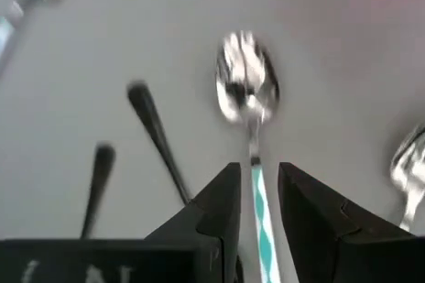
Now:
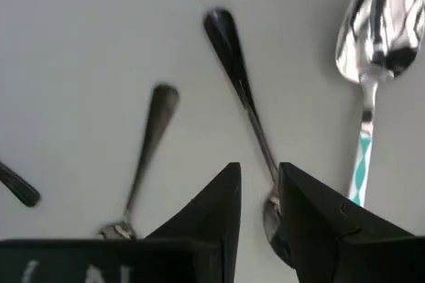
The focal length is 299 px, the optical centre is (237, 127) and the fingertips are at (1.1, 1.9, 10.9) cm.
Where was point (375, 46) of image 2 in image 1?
[245, 91]
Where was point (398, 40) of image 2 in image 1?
[260, 84]
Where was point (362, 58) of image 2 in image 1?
[240, 102]
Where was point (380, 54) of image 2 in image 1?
[253, 97]
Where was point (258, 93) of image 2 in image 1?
[173, 147]
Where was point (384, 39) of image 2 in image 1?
[249, 85]
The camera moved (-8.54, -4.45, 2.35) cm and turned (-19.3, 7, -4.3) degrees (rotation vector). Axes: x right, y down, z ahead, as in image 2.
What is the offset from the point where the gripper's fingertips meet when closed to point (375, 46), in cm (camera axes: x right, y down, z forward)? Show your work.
Match in image 1: (245, 91)
Lens distortion: small
Corrected for the turn = (245, 91) rotated by (19.3, -7, 4.3) degrees = (214, -21)
Shift in x = 214 - 375 = -161 px
Pixels from centre = 214 - 237 = -23 px
Depth = (focal length × move right - pixels from centre × move ahead) / shift = (299 × (-8.54) - (-23) × 2.35) / (-161) = (-2553.46 - (-54.05)) / (-161) = -2499.41 / (-161) = 15.5 cm
Right of the camera = (x - centre x) × depth / focal length = (375 - 237) × 15.5 / 299 = 7.2 cm
Down from the camera = (y - centre y) × depth / focal length = (46 - 127) × 15.5 / 299 = -4.2 cm
From the fingertips = (right, down, depth) - fingertips = (7.2, -4.2, 15.5) - (1.1, 1.9, 10.9) = (6.1, -6.1, 4.6) cm
Is that point where the fingertips would close? no
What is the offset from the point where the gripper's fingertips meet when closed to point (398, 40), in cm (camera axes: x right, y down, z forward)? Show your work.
Match in image 1: (260, 84)
Lens distortion: small
Corrected for the turn = (260, 84) rotated by (19.3, -7, 4.3) degrees = (231, -28)
Shift in x = 231 - 398 = -167 px
Pixels from centre = 231 - 237 = -6 px
Depth = (focal length × move right - pixels from centre × move ahead) / shift = (299 × (-8.54) - (-6) × 2.35) / (-167) = (-2553.46 - (-14.1)) / (-167) = -2539.36 / (-167) = 15.2 cm
Right of the camera = (x - centre x) × depth / focal length = (398 - 237) × 15.2 / 299 = 8.2 cm
Down from the camera = (y - centre y) × depth / focal length = (40 - 127) × 15.2 / 299 = -4.4 cm
From the fingertips = (right, down, depth) - fingertips = (8.2, -4.4, 15.2) - (1.1, 1.9, 10.9) = (7.1, -6.3, 4.3) cm
Is that point where the fingertips would close? no
